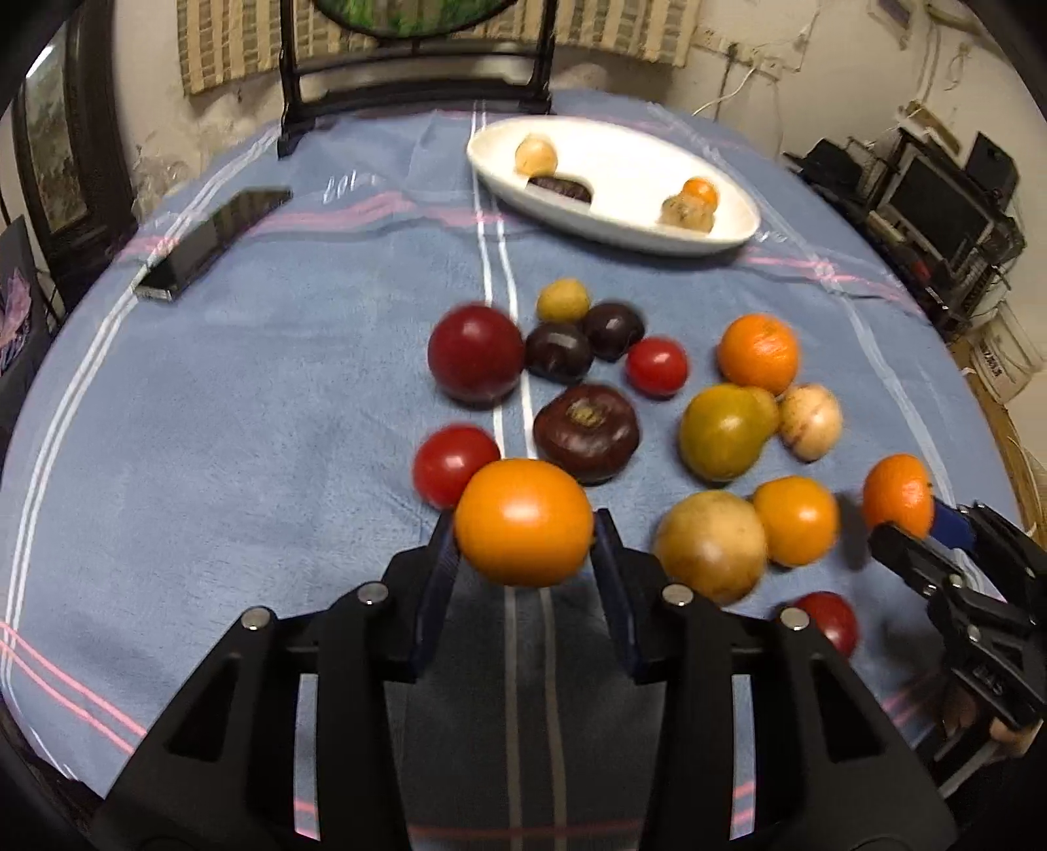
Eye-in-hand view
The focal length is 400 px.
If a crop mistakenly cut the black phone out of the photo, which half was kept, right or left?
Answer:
Right
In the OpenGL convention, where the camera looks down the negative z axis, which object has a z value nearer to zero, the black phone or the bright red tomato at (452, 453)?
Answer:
The bright red tomato
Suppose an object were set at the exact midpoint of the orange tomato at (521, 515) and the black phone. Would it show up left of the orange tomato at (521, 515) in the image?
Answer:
Yes
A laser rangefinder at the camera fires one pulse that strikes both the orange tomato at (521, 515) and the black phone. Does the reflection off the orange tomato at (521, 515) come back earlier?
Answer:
Yes
